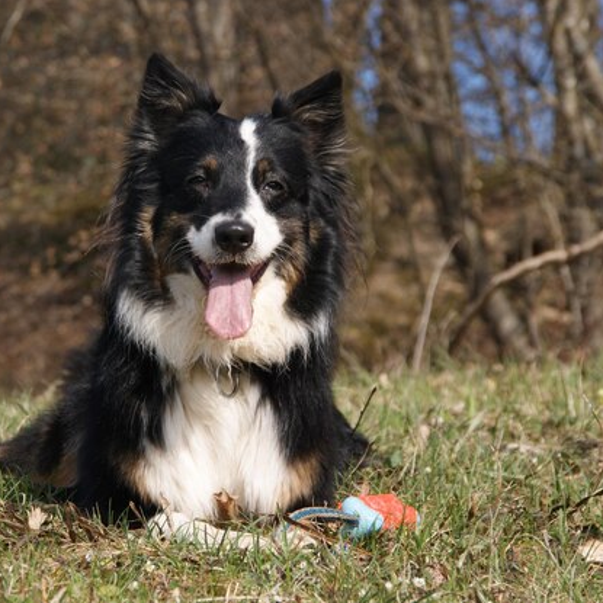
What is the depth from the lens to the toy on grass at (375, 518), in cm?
360.2
